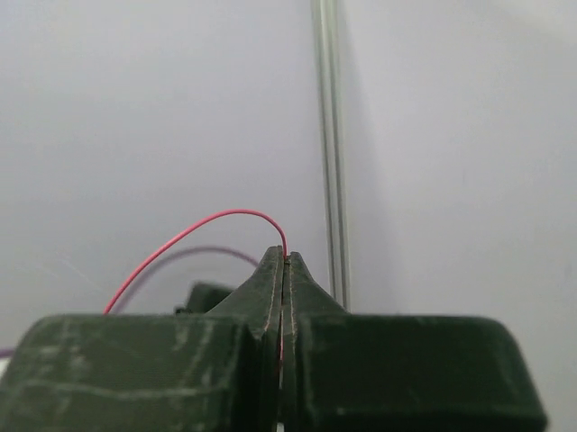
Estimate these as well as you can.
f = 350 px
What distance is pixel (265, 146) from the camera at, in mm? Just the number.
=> 620
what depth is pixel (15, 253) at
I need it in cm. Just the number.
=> 48.0
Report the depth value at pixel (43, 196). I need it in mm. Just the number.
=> 485
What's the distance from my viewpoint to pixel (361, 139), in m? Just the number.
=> 0.612
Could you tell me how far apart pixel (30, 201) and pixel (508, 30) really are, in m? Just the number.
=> 0.624
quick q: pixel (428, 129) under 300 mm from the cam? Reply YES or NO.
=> NO
